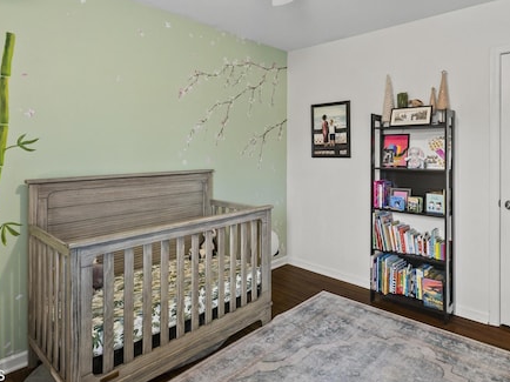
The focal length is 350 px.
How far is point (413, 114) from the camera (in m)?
2.77
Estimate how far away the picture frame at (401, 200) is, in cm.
286.8
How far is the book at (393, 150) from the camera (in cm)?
295.3
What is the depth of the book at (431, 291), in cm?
264.5
